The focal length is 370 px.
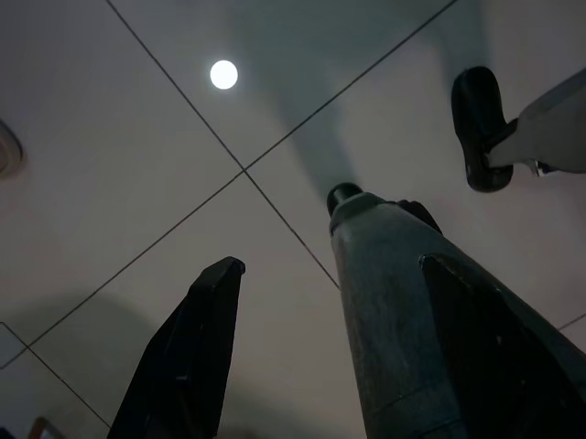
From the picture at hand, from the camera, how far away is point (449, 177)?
606mm

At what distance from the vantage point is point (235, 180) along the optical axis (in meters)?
0.612

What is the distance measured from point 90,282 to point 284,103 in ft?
1.533

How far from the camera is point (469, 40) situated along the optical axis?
1.819ft

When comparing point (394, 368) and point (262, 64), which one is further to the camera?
point (262, 64)

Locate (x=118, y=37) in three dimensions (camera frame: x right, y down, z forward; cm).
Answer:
(-26.6, -27.0, 55.2)

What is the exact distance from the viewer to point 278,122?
586 millimetres

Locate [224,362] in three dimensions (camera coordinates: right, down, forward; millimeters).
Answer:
(-18, 35, 90)

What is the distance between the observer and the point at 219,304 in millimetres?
87

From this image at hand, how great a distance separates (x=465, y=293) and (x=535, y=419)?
0.027m

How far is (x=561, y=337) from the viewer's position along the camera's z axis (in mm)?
101

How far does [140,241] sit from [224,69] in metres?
0.320

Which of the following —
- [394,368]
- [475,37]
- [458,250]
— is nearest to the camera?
[394,368]

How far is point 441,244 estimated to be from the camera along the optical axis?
162 millimetres

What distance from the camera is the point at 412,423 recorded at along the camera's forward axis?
0.096 m

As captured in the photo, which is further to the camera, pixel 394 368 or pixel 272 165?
pixel 272 165

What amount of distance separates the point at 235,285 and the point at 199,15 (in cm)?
55.5

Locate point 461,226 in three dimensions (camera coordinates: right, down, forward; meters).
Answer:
(0.274, 0.014, 0.625)

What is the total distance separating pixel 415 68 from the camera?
22.22 inches

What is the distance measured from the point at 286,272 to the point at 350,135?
0.255m

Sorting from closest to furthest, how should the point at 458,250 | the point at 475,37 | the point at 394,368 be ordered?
the point at 394,368 < the point at 458,250 < the point at 475,37

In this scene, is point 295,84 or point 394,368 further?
point 295,84

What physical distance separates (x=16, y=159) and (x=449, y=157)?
69.3cm
